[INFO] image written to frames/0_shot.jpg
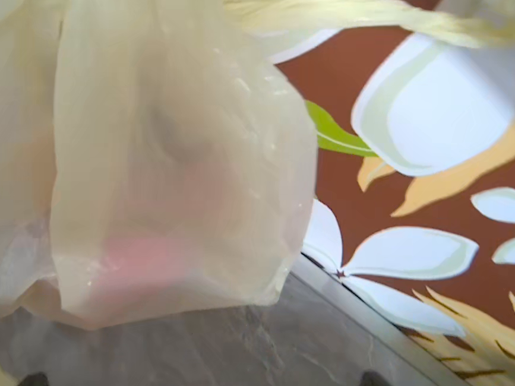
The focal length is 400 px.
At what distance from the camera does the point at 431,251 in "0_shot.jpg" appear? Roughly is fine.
32 cm

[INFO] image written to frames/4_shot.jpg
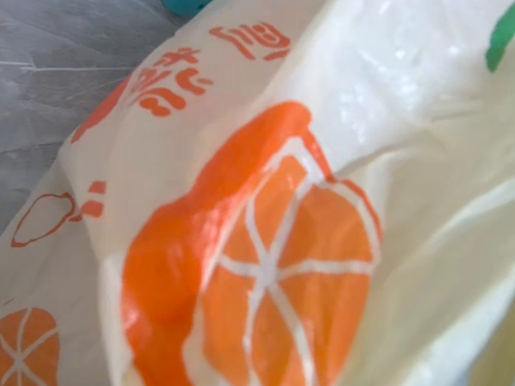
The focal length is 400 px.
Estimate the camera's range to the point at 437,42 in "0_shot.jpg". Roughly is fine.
20 cm

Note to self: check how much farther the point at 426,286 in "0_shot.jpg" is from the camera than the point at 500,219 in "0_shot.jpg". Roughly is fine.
8 cm

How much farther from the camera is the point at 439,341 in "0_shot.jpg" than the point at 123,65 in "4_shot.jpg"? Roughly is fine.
14 cm

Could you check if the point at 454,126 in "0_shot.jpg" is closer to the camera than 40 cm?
yes

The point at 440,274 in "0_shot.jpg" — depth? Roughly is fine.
34 cm

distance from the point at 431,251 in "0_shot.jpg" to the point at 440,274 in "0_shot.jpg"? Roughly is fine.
3 cm

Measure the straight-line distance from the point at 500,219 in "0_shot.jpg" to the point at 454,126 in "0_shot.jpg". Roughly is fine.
8 cm

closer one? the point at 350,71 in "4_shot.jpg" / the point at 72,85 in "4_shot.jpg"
the point at 350,71 in "4_shot.jpg"

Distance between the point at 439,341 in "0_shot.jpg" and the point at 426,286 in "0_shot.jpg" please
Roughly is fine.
9 cm

